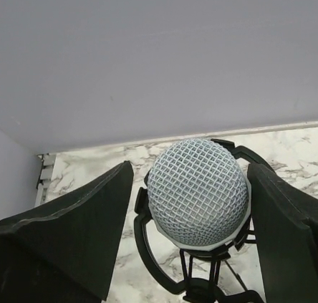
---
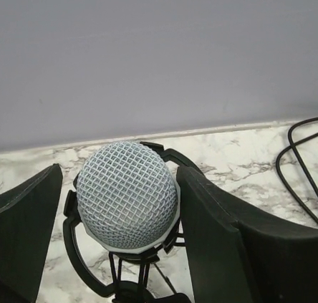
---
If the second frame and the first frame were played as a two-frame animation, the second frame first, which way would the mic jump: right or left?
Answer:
right
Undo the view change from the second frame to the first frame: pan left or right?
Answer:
right
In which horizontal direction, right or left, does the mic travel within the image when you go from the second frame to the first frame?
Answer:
right
